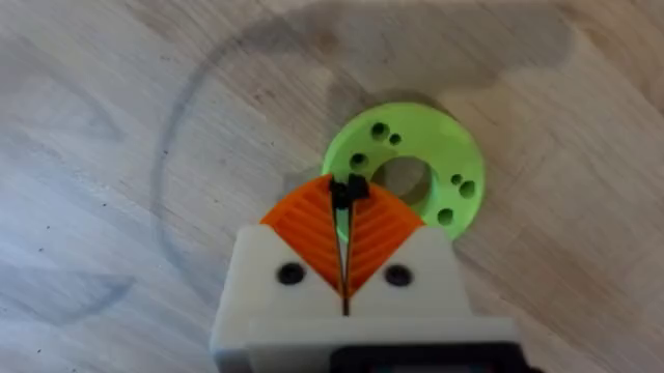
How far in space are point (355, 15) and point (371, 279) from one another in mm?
143

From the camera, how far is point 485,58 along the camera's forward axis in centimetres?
21.3

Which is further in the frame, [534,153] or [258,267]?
[534,153]

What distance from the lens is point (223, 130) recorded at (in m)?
0.215

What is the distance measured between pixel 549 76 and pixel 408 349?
0.191 m

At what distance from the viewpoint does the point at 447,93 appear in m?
0.217

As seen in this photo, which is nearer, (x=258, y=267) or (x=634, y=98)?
(x=258, y=267)

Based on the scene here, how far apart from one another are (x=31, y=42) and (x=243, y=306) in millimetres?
187

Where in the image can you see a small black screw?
(350, 189)

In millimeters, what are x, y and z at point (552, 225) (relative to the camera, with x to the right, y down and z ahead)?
(138, 28, 243)

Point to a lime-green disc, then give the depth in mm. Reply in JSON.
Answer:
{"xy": [446, 155], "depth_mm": 206}

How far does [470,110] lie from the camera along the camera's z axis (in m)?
0.220

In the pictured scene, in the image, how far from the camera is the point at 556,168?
233mm

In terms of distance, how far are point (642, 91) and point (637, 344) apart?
0.181 metres

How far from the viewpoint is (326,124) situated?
0.713 ft

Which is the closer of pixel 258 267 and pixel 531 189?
pixel 258 267

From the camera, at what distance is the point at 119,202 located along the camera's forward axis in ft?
0.728

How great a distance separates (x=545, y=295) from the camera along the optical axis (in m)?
0.257

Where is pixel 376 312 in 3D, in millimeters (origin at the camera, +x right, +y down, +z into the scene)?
(12, 39, 113)
